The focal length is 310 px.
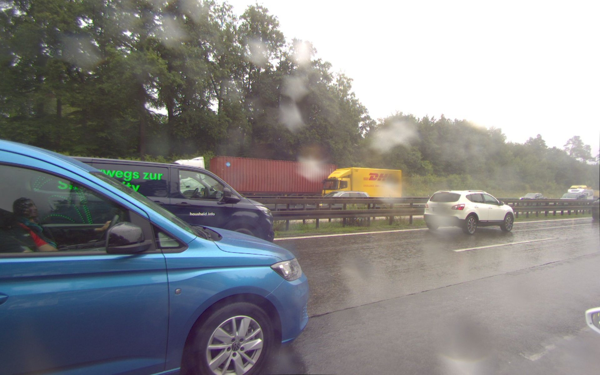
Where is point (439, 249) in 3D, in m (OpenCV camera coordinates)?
(5.02, 2.10, 11.27)

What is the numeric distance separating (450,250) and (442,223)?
38.7 inches

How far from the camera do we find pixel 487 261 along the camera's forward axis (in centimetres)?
1206

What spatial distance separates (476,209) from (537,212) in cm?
1417

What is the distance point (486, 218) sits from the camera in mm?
11600

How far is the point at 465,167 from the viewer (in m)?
78.9

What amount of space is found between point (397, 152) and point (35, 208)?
226 feet

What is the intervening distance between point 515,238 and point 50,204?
11.8m

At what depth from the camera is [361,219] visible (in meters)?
13.5

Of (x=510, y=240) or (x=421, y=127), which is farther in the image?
(x=421, y=127)

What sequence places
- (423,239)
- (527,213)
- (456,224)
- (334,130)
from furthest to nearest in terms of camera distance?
(334,130)
(527,213)
(423,239)
(456,224)

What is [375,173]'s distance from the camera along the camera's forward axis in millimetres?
28550

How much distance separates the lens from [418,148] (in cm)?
7529

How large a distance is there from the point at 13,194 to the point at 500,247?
568 inches

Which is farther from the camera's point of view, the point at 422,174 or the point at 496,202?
the point at 422,174

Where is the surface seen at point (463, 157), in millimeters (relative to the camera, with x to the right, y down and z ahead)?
(41279, -7977, 78745)

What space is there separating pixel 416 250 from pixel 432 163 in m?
70.2

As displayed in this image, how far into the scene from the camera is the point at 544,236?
419 inches

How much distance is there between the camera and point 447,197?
11.3 metres

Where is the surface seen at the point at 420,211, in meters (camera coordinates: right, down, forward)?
(4.61, 0.80, 12.03)

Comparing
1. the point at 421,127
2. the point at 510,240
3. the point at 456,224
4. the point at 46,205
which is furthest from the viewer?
the point at 421,127

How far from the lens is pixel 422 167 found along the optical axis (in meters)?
70.3

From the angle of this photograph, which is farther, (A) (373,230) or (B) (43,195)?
(A) (373,230)
